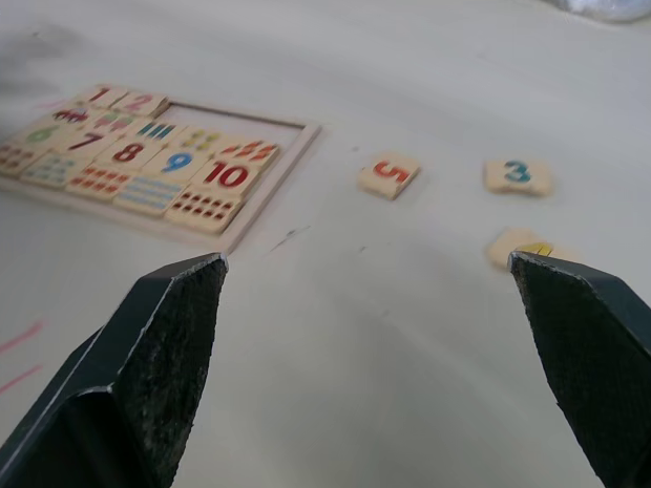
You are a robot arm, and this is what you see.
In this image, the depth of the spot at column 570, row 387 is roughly 7.8cm.
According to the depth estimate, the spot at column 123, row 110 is 29.9cm from the camera.
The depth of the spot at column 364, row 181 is 23.6cm.
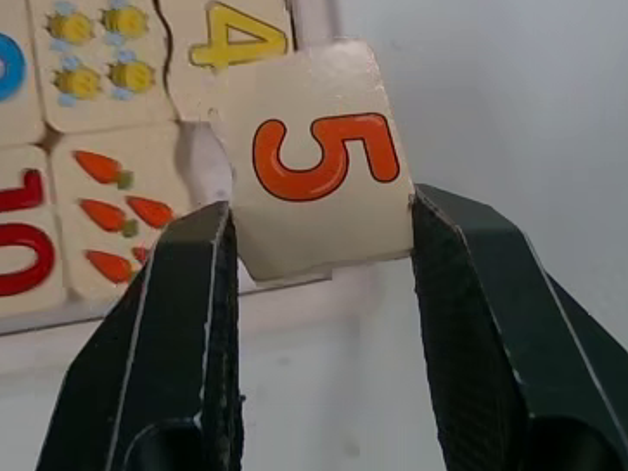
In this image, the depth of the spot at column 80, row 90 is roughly 13.6cm.
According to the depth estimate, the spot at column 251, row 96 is 10.2cm from the camera.
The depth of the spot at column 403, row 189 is 10.1cm.
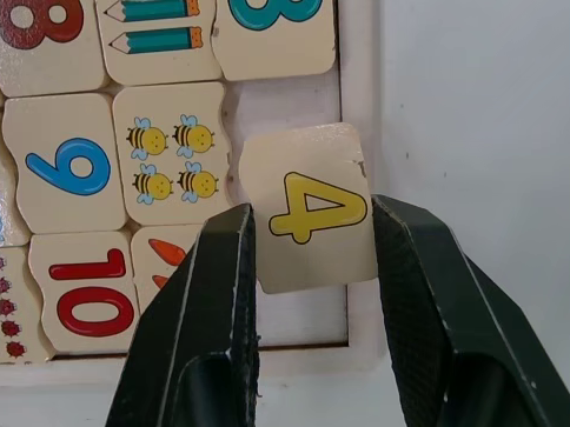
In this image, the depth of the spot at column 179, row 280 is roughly 7.3cm.
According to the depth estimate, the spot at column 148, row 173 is 11.3cm from the camera.
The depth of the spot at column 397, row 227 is 8.3cm.
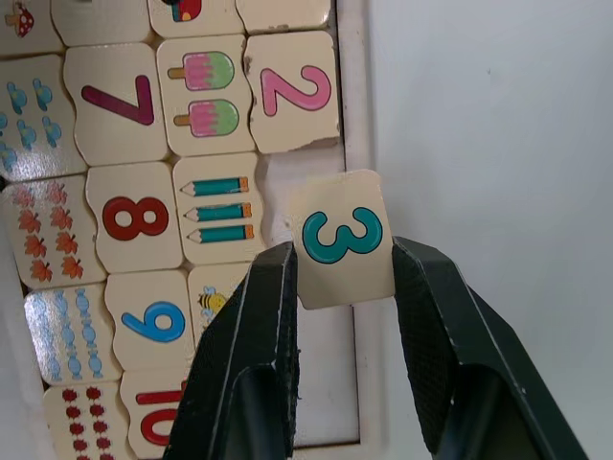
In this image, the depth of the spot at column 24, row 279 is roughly 12.5cm.
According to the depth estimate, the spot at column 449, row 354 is 6.2cm from the camera.
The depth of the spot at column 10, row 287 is 12.6cm.
